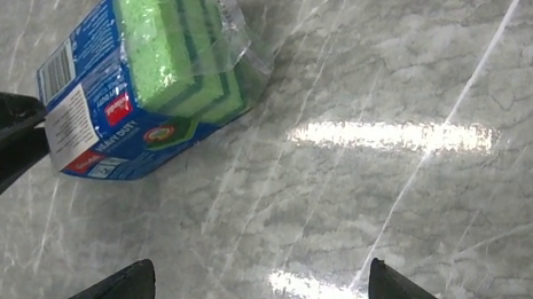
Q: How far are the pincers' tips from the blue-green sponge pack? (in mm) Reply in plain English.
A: roughly 128 millimeters
